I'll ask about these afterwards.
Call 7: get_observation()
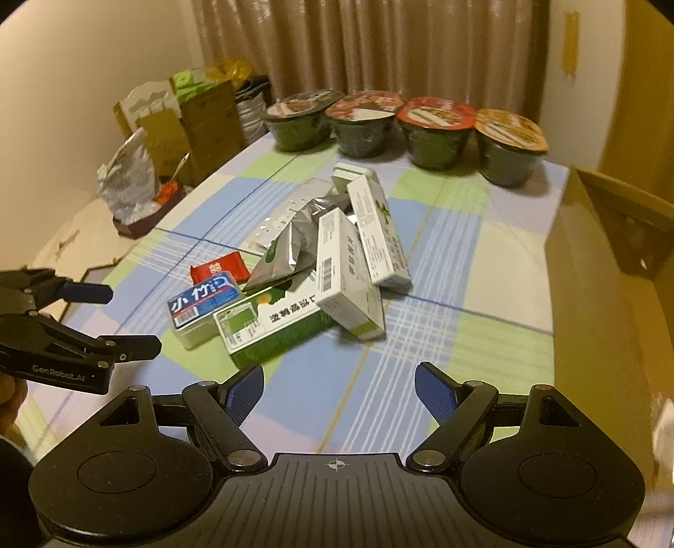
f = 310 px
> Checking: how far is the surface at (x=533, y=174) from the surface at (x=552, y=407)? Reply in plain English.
My estimate is 57.0 cm.
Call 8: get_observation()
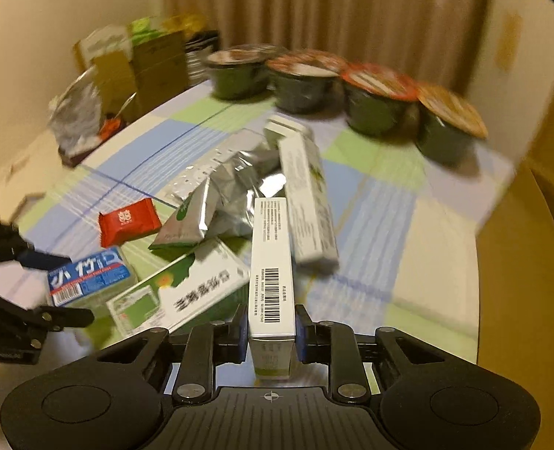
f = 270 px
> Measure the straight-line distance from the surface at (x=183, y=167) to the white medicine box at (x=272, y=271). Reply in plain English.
approx 26.3 cm
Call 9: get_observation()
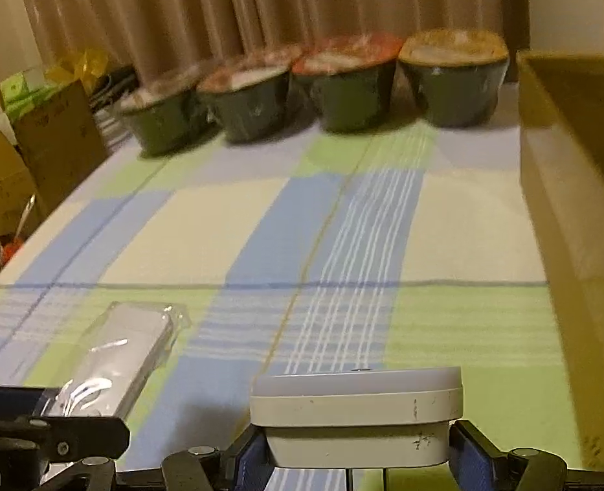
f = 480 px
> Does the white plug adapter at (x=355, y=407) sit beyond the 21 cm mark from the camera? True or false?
False.
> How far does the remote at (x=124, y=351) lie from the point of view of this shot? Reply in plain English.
Maybe 21.7 cm.
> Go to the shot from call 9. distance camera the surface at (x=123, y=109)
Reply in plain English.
Somewhere near 63.3 cm.
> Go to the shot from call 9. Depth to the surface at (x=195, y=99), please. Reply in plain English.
The camera is 65.6 cm from the surface at (x=195, y=99).
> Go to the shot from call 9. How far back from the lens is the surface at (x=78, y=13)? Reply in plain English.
164.7 cm from the camera.
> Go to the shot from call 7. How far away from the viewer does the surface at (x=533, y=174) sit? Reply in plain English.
The depth is 47.8 cm.
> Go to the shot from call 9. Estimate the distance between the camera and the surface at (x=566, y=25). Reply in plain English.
Looks like 80.8 cm.
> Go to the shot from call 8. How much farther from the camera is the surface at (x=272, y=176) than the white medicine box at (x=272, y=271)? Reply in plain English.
Approximately 14.8 cm.
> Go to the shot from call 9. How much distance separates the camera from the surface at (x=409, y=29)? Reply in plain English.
140.6 cm.
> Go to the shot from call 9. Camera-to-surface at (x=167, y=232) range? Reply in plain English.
The depth is 48.9 cm.
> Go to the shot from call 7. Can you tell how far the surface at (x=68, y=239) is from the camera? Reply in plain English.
Somewhere near 105.3 cm.
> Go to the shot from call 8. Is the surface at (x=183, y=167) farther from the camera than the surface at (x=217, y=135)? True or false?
False.
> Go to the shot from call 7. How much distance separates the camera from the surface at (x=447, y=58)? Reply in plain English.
It's 104.7 cm away.
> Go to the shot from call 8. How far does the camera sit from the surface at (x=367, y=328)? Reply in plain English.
Around 21.3 cm.
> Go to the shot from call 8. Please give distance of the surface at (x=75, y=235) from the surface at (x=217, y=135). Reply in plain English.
I'd say 25.2 cm.
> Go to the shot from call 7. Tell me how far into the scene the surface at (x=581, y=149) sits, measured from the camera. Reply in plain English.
About 56.4 cm from the camera.
